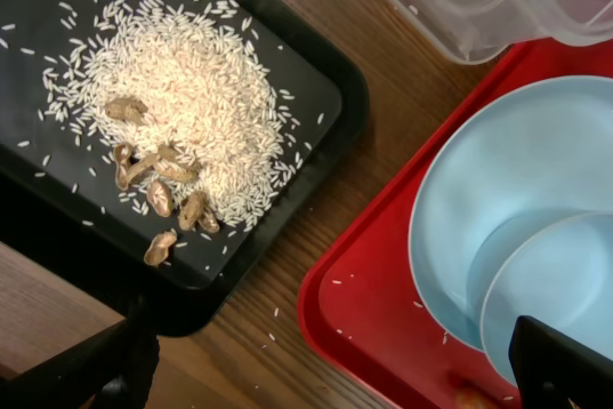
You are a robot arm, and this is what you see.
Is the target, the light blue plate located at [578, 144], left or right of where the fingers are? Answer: Right
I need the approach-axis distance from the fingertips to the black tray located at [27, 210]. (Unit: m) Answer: Approx. 0.124 metres
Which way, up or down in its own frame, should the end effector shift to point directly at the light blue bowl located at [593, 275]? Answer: Down
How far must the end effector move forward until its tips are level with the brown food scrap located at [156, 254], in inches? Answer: Approx. 5.1 inches
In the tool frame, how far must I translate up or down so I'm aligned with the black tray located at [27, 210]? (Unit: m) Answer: Down 0.028 metres
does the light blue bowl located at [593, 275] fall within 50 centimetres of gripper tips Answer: Yes
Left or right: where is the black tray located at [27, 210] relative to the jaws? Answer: Left
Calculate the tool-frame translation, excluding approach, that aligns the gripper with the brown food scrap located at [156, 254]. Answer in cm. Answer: Left 11.3 centimetres / down 6.1 centimetres
